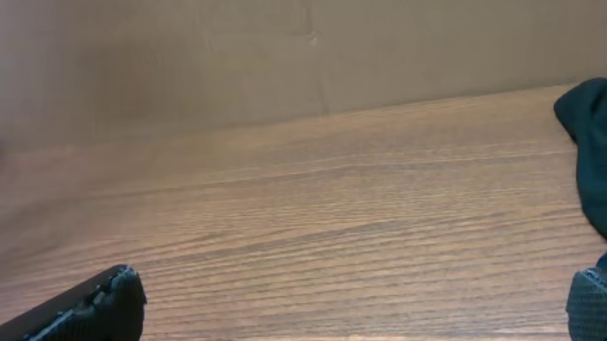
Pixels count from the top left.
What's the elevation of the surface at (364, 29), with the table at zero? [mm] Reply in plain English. It's 114 mm up.
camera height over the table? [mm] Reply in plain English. It's 259 mm up.
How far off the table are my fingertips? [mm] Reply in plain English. The drop is 187 mm.
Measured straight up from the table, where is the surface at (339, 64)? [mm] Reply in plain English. Its height is 71 mm.
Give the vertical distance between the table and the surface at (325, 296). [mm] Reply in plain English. Its height is 0 mm.
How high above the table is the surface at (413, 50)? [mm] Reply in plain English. Its height is 76 mm.
